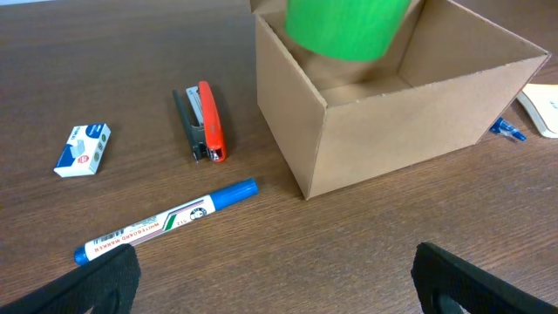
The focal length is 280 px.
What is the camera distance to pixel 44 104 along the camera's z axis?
30.9 cm

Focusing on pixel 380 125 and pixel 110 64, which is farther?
pixel 110 64

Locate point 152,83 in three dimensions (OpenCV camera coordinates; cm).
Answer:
(-15.3, -8.9, 33.6)

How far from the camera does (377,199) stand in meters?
0.247

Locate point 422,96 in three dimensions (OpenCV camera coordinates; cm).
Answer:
(9.2, -3.9, 18.1)

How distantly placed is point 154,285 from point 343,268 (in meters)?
0.135

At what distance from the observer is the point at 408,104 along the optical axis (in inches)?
7.17

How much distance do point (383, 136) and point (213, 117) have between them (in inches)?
6.11

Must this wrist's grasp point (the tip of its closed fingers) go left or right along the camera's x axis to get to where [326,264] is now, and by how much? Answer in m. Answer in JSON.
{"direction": "right", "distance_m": 0.036}

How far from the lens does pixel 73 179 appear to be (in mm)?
249

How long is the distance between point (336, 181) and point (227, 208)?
0.306 ft

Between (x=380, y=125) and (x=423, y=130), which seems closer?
(x=380, y=125)

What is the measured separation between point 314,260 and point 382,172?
0.101 metres

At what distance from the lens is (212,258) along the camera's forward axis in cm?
21.0

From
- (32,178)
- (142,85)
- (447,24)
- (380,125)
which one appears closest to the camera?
(380,125)

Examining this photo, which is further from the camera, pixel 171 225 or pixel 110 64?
pixel 110 64

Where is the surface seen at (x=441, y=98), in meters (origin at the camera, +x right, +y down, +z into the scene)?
(0.111, -0.040, 0.192)

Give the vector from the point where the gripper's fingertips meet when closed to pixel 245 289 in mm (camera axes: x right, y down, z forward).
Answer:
(-23, 59, 103)

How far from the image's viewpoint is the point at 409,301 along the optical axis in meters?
0.196

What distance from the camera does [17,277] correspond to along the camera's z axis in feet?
0.648

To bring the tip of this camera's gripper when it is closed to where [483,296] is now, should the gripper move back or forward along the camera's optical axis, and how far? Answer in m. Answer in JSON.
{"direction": "back", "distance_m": 0.030}

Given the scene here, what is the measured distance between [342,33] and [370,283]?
176 mm

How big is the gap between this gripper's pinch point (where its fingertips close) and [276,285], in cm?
11.9

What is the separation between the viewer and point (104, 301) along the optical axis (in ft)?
0.260

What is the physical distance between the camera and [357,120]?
0.178 m

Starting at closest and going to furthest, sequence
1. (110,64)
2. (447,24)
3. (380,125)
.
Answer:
1. (380,125)
2. (447,24)
3. (110,64)

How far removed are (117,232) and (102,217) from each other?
0.034 meters
